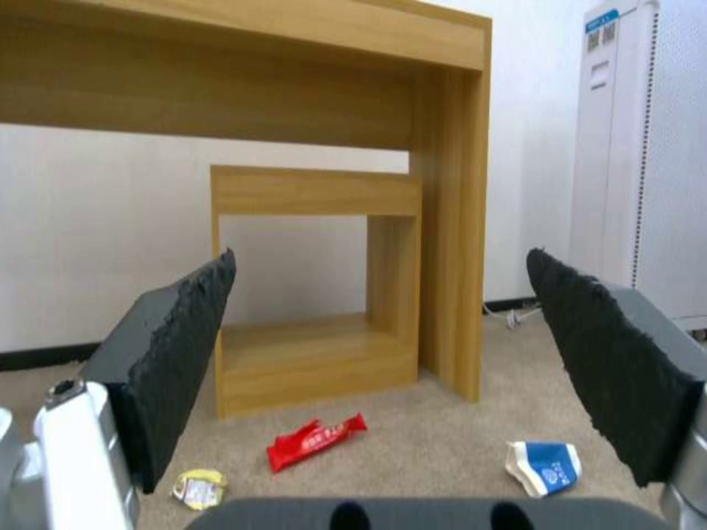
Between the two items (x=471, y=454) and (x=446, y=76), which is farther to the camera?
(x=446, y=76)

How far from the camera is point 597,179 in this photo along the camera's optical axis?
1.40 meters

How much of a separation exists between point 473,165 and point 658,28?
35.08 inches

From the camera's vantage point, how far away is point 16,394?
39.12 inches

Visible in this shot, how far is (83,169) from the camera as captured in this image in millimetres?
1150

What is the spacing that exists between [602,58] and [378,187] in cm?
106.9

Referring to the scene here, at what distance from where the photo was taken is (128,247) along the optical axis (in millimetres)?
1216

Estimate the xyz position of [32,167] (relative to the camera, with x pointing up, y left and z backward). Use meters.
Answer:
(0.230, 1.009, -1.104)

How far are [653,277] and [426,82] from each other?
1019 millimetres

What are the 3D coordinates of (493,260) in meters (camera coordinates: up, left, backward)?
(0.020, -0.691, -1.783)

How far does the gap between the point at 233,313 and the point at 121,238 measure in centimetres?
42.1

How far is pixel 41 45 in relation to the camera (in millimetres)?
870

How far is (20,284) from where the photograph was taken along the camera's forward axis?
111.9cm

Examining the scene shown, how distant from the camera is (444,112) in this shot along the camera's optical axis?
41.54 inches

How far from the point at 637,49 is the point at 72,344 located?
6.878 feet

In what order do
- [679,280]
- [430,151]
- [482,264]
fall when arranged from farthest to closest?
[679,280], [430,151], [482,264]

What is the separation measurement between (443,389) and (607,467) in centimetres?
41.4

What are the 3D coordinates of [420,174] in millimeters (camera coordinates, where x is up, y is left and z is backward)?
(227, -217, -1184)

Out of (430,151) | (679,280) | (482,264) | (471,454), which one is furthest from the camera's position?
(679,280)

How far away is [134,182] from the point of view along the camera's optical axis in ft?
3.96

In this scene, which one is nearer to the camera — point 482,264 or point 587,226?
point 482,264

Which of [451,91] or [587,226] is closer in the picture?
[451,91]

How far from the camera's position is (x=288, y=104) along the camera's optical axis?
109.1 cm
